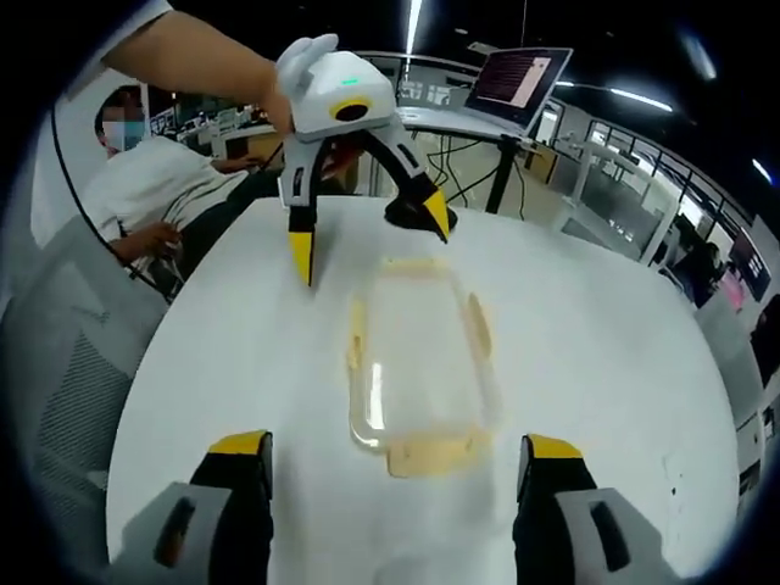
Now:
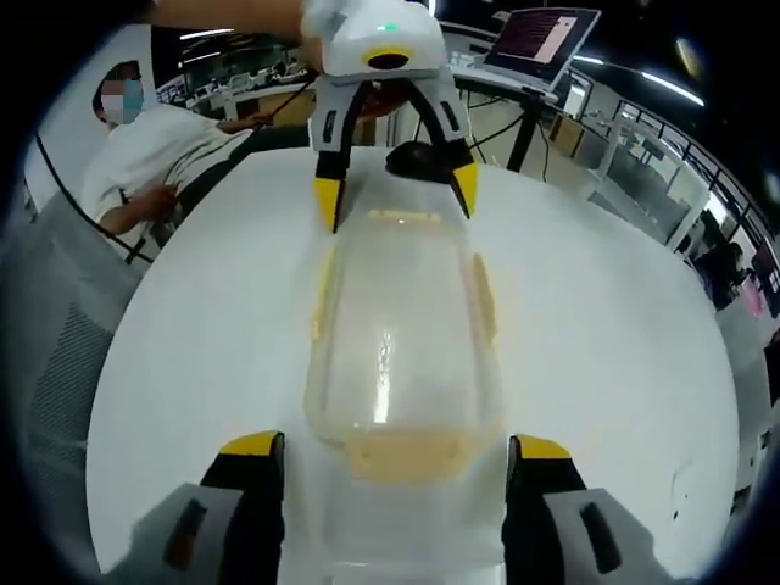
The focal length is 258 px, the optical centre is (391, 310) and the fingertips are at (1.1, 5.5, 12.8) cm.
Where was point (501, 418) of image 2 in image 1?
[504, 420]
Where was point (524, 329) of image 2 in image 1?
[513, 347]
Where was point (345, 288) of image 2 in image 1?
[370, 327]
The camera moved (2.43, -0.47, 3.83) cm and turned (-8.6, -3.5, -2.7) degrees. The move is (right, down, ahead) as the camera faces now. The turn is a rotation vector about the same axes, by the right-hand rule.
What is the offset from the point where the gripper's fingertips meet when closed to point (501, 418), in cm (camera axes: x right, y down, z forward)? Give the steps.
Same point in image 1: (504, 420)
Lens distortion: too large to triangulate
Estimated depth ≈ 13.4 cm
Right of the camera ≈ 6.6 cm
Down from the camera ≈ 6.4 cm
Offset = (right, down, depth) - fingertips = (6.6, 6.4, 13.4) - (1.1, 5.5, 12.8) = (5.5, 0.9, 0.6) cm
Between the fingers? no
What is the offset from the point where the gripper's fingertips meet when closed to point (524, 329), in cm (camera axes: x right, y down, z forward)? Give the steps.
Same point in image 1: (513, 347)
Lens distortion: too large to triangulate
Estimated depth ≈ 17.0 cm
Right of the camera ≈ 9.8 cm
Down from the camera ≈ 1.4 cm
Offset = (right, down, depth) - fingertips = (9.8, 1.4, 17.0) - (1.1, 5.5, 12.8) = (8.7, -4.1, 4.2) cm
Between the fingers? no
